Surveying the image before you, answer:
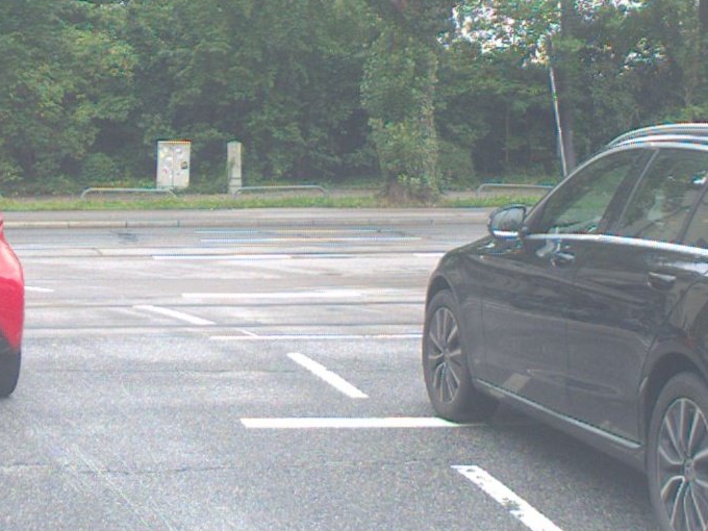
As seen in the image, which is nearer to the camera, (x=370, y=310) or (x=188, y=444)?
(x=188, y=444)

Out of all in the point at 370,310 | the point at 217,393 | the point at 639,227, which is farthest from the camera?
the point at 370,310

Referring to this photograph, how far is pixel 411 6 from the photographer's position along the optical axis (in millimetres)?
31707

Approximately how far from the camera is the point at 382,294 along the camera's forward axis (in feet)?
47.9

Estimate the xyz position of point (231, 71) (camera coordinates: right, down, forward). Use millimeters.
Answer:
(-2736, -4149, 37735)

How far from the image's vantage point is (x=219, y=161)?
40431 mm

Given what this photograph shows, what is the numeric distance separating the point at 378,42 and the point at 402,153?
6.93ft

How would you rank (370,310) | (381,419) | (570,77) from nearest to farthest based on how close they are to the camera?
(381,419) < (370,310) < (570,77)

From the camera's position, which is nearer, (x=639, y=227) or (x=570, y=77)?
(x=639, y=227)

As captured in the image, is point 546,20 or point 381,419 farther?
point 546,20

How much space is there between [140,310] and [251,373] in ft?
10.7

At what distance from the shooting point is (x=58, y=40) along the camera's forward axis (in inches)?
1485

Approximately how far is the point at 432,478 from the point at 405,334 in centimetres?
453

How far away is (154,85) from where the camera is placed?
3873cm

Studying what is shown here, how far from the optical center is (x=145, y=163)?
3914 centimetres

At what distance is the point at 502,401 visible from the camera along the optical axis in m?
8.24

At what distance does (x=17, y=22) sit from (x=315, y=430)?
30.2m

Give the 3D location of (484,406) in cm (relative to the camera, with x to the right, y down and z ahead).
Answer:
(63, 65, 844)

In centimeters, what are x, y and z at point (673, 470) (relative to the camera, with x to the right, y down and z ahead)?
(118, 72, 660)

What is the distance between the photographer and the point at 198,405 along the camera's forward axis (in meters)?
9.07

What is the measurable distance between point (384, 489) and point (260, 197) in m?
25.8

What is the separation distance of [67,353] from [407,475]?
396 centimetres

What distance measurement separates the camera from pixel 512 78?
131ft
